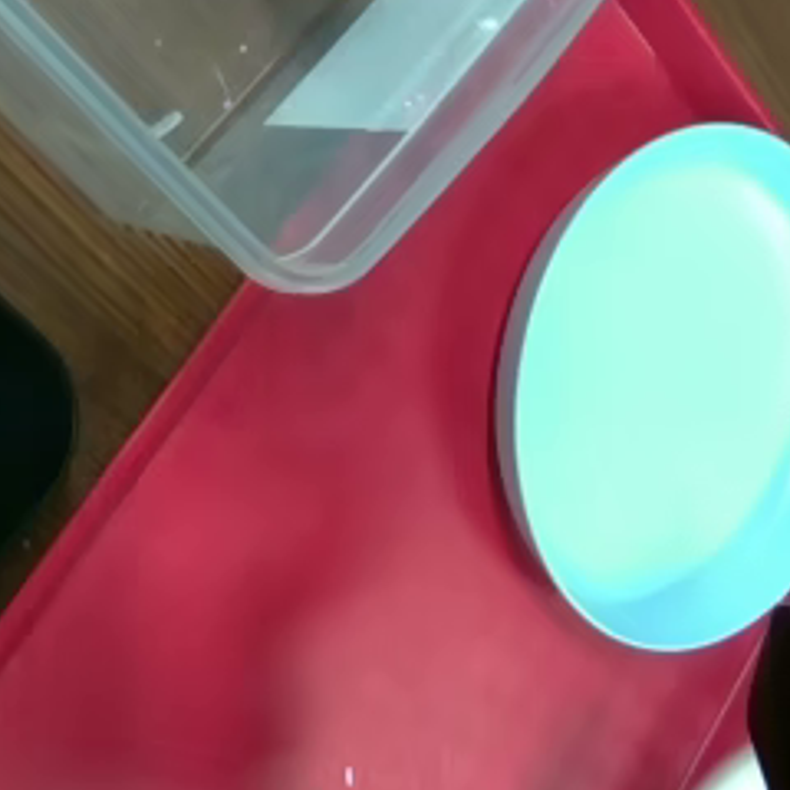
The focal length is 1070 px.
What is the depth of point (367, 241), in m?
0.205
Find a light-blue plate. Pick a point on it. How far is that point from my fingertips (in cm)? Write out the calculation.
Where the fingertips would meet: at (235, 660), depth ≈ 9.5 cm
Light-blue plate: at (686, 360), depth ≈ 39.3 cm
Forward = object depth - fingertip depth = 39.3 - 9.5 = 29.8 cm
Right of the fingertips ≈ 16.3 cm
Down from the fingertips ≈ -0.5 cm
Straight-line distance = √(forward² + right² + down²) = √(29.8² + 16.3² + (-0.5)²) = 34.0 cm
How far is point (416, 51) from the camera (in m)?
0.255
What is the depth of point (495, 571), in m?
0.358
